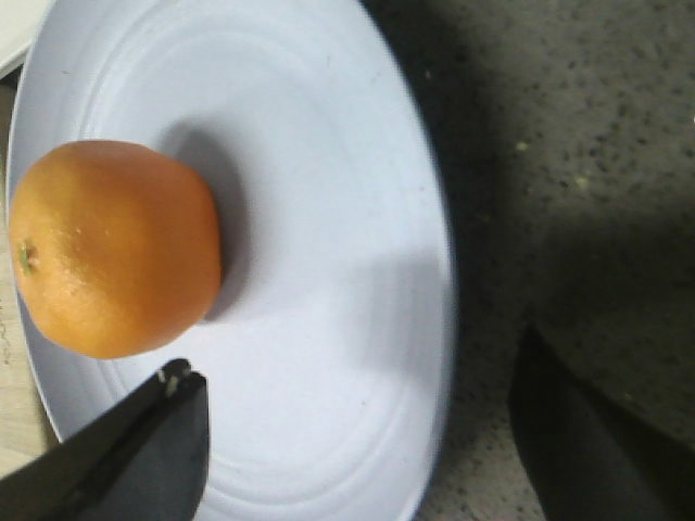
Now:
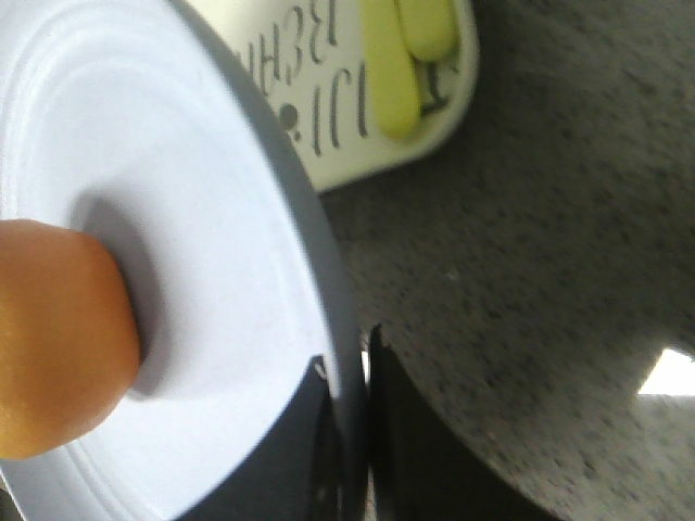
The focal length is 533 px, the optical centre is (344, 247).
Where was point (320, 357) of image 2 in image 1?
moved
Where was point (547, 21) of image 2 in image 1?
out of view
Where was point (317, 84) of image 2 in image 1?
out of view
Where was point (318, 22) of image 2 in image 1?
out of view
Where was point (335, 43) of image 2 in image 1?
out of view
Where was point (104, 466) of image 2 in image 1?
out of view
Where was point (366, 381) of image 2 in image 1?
on the gripper
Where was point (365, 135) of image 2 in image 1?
out of view
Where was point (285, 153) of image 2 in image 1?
moved
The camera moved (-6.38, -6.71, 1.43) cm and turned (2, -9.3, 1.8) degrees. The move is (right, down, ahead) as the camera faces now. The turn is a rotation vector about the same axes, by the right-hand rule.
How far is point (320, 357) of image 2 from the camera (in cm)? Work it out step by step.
Same point in image 1: it moved, so can't triangulate
Depth ~ 10.9 cm
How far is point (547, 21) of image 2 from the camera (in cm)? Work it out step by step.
Same point in image 1: out of view, so can't triangulate
Depth ~ 17.1 cm
